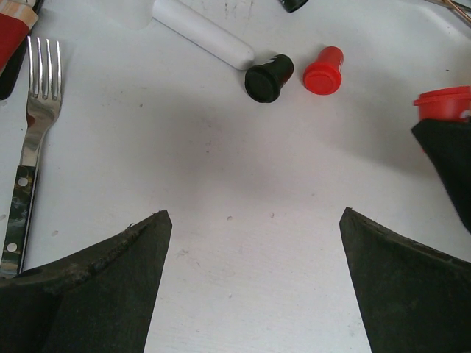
Suppose someone pokes the fork located at (33,132) so it slides left in the picture; does it go away from the centre or toward the centre of the frame?
Options: away from the centre | toward the centre
=> away from the centre
If you average the pixel positions of the fork located at (33,132) and the loose capsules located at (268,77), is the result to the left or right of the fork located at (33,132)?
Options: right | left
=> right
